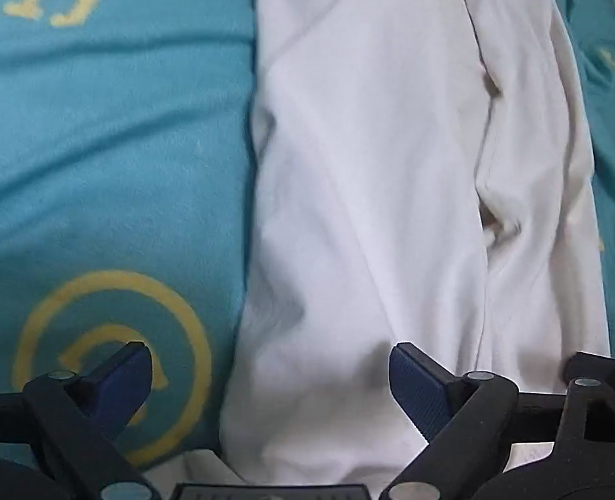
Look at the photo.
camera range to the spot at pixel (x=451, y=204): 0.232 m
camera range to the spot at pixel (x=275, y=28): 0.229 m
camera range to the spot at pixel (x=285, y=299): 0.189 m
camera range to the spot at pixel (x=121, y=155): 0.185 m
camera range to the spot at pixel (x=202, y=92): 0.206 m
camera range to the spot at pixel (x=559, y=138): 0.335 m
